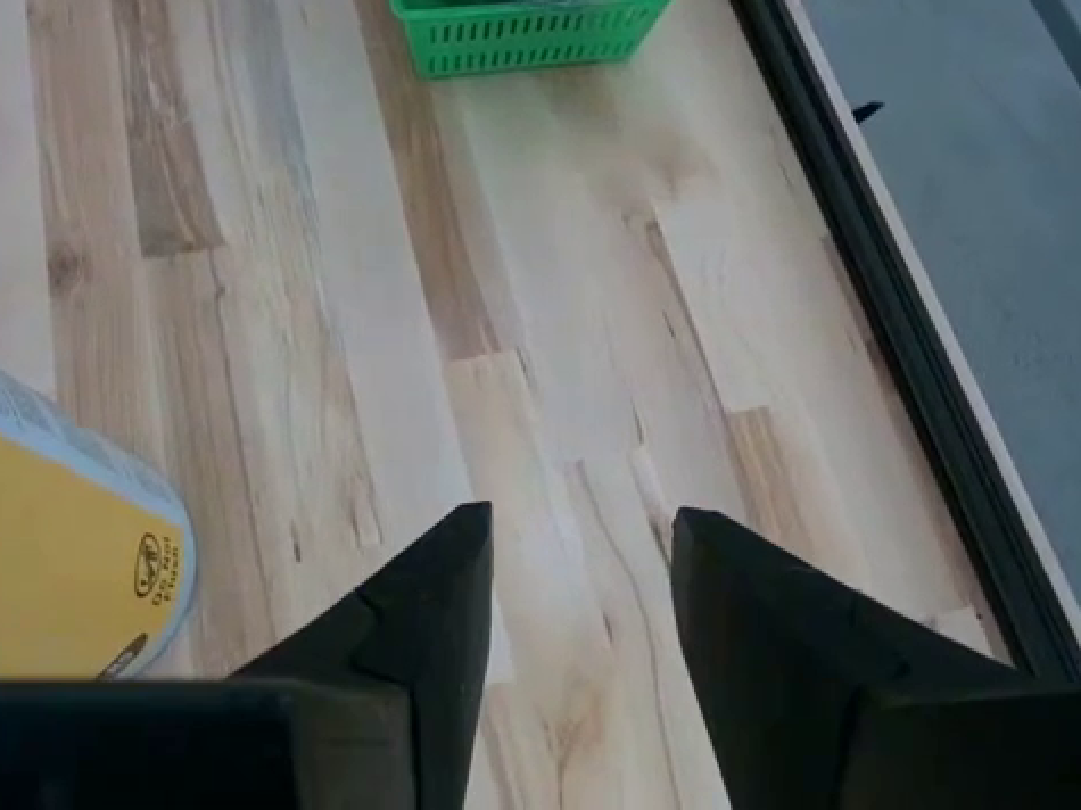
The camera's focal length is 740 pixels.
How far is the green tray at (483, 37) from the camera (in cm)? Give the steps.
Physical span ~ 13.3 cm
Opposite edges: (408, 34), (647, 34)
Span in the image = 647 - 408 = 239 px
Depth = focal length * physical span / span in the image = 740 * 13.3 / 239 = 41.2 cm
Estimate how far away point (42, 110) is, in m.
0.382
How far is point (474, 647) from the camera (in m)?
0.087
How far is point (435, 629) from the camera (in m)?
0.067
